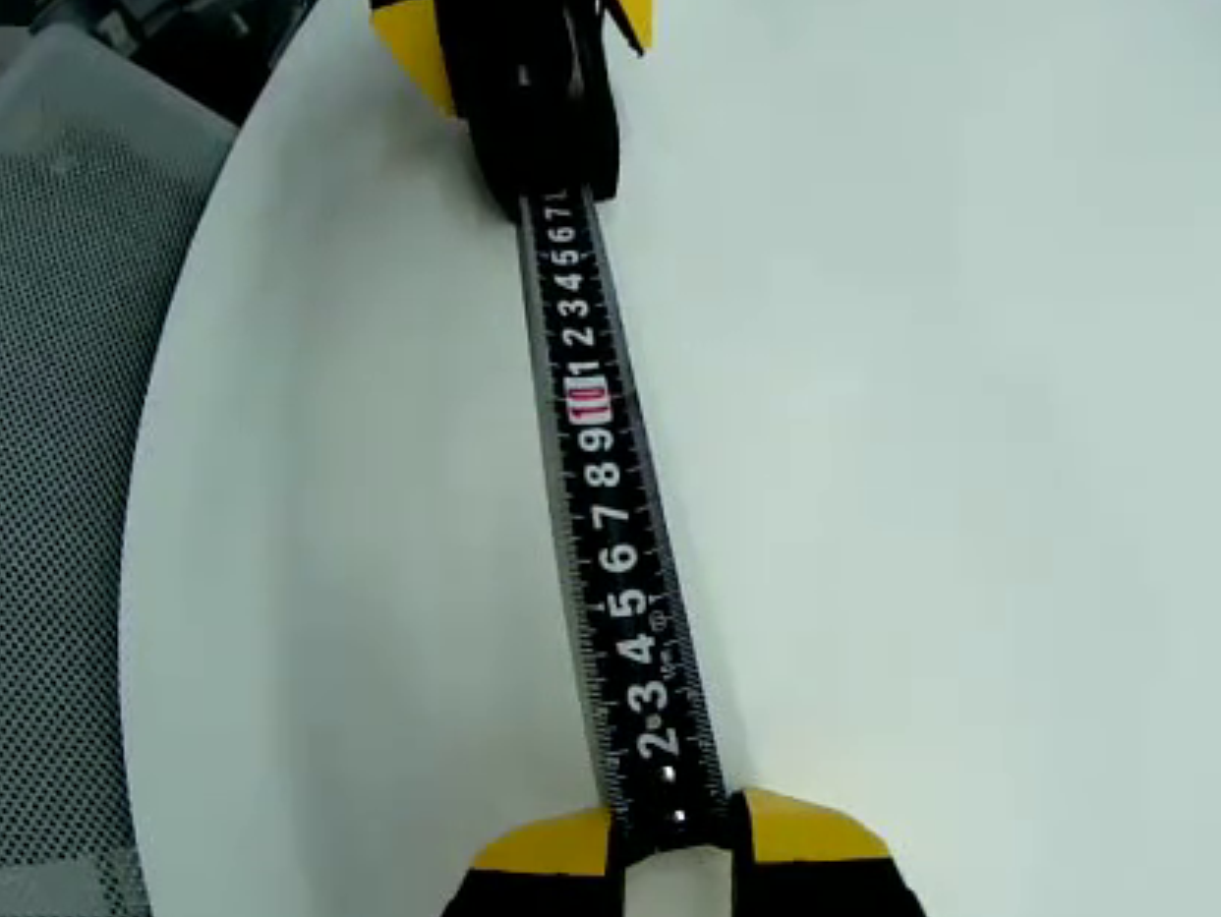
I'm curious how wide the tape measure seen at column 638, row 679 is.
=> 2.4 centimeters.
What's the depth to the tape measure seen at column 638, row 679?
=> 12.3 centimeters.
